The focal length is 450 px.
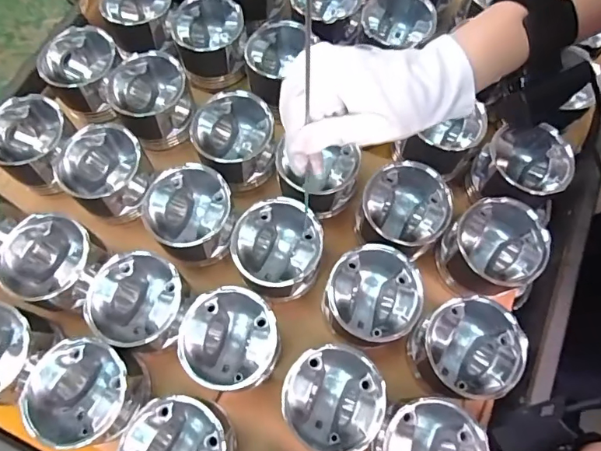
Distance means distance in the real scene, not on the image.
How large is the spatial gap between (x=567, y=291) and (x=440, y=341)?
19.6 cm

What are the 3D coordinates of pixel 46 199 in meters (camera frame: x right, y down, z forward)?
(-0.320, -0.033, 0.564)

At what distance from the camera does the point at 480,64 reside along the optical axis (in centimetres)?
33.9

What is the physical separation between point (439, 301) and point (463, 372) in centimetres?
8.3

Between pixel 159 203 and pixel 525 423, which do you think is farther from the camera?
pixel 159 203

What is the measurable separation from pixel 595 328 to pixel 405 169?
37.8 cm

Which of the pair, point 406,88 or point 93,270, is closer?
point 406,88

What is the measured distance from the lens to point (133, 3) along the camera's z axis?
61.0 cm

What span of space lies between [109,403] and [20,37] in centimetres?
149.3

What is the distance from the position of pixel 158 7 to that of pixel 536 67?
0.470 m

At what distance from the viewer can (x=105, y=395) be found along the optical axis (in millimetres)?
414

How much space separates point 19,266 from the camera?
0.471 metres

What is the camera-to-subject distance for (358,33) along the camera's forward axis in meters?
0.599

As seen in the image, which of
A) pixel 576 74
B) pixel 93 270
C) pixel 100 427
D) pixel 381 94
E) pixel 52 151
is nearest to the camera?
pixel 381 94

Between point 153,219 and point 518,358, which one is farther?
point 153,219

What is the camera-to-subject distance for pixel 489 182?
0.513 m

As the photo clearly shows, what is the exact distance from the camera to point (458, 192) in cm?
58.1

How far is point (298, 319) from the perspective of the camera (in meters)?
0.508

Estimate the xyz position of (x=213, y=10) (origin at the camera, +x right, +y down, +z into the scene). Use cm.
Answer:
(-11.7, -28.8, 60.7)

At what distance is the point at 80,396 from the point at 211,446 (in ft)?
0.476

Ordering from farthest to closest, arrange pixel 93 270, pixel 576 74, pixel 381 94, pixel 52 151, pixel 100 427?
1. pixel 52 151
2. pixel 93 270
3. pixel 100 427
4. pixel 576 74
5. pixel 381 94

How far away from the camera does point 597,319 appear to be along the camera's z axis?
24.95 inches

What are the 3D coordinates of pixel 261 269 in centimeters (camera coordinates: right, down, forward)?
(-4.3, 4.8, 49.4)
